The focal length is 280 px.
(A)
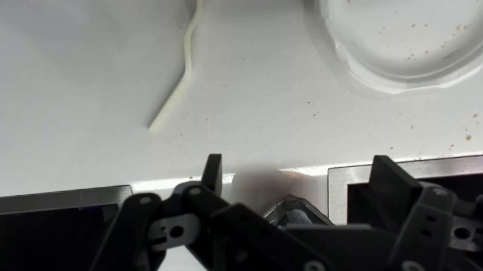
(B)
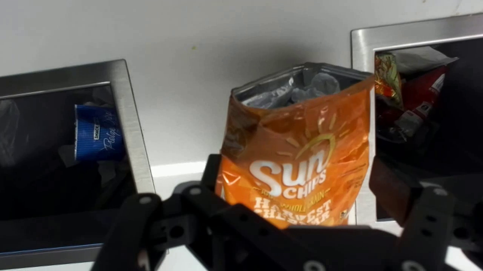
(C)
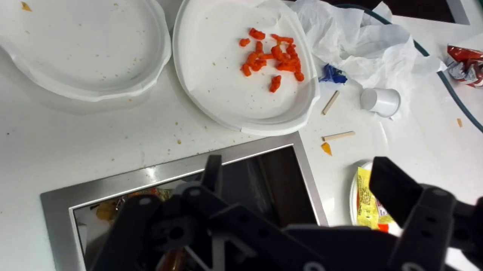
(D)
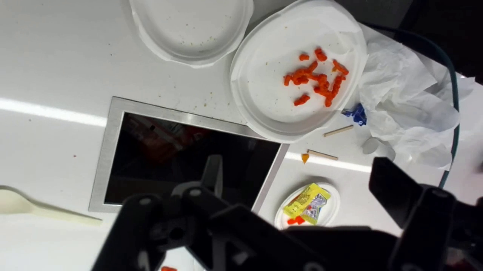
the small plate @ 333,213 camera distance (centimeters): 59.4
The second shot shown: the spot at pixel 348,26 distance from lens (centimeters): 21.7
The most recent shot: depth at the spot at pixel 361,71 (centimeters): 44.0
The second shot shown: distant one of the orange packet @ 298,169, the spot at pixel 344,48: spot at pixel 344,48
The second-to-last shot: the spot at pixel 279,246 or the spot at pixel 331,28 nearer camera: spot at pixel 279,246
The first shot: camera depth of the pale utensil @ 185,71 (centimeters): 21.9
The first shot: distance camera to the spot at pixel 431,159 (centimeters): 24.4
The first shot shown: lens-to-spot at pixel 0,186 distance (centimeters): 26.4
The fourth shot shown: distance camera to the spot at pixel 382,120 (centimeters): 49.1
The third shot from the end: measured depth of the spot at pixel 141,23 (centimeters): 22.3
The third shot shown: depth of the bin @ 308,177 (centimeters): 36.4
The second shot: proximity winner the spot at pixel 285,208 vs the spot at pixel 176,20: spot at pixel 285,208
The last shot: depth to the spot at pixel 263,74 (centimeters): 40.5
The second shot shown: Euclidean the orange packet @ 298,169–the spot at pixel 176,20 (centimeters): 15.4
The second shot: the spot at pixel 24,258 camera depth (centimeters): 28.2
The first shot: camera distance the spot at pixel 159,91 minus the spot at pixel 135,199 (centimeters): 12.4
